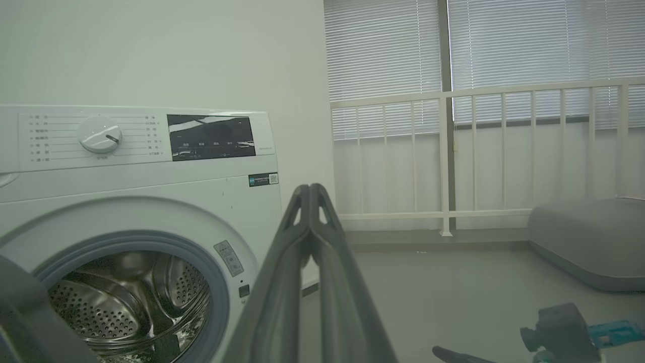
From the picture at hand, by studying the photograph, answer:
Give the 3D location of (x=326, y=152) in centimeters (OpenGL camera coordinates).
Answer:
(3.6, 12.1, -131.4)

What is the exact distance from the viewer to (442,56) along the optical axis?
5.001 ft

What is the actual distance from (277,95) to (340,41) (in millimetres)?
802

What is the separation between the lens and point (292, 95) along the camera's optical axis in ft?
3.79

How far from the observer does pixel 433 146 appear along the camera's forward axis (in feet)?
5.48

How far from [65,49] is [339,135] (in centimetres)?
140.6

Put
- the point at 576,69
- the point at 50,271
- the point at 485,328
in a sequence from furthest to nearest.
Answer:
the point at 576,69, the point at 485,328, the point at 50,271

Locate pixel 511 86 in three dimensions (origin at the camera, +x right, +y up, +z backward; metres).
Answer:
(1.142, 0.524, -1.422)

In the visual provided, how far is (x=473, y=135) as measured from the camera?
5.123 ft

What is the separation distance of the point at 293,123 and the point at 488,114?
4.056 ft

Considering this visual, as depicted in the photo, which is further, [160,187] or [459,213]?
[459,213]

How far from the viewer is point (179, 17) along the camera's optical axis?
0.85 metres

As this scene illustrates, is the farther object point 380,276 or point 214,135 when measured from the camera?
point 380,276

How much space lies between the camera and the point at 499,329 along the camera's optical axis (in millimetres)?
919

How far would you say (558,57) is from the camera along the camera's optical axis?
1388mm

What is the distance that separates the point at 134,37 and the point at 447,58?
1614mm

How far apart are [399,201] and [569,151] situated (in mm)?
1066

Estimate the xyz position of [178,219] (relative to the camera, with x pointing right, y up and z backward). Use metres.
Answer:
(-0.254, -0.080, -0.443)

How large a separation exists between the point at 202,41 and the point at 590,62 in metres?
2.09

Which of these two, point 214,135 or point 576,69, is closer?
point 214,135

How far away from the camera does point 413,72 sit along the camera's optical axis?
5.157 ft

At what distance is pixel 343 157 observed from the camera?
5.993 feet

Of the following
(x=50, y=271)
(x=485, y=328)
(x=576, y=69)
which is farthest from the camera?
(x=576, y=69)
